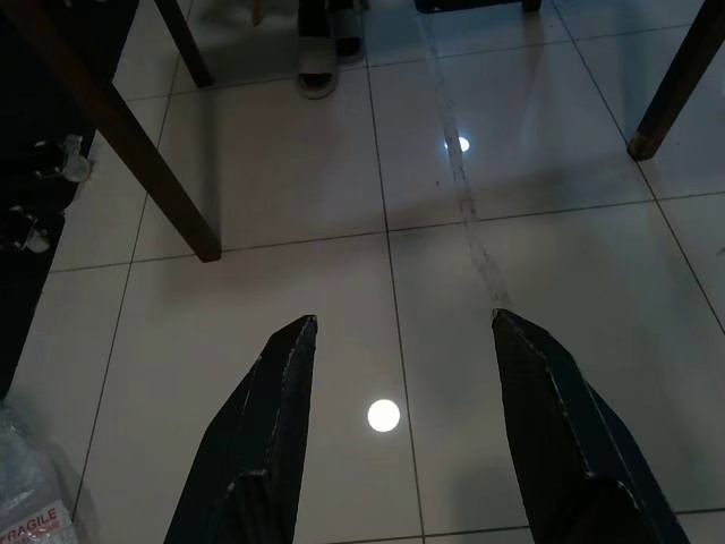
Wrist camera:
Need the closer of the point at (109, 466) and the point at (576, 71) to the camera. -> point at (109, 466)
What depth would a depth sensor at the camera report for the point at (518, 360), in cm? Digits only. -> 9.4
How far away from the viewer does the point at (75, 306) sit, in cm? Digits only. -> 90.9
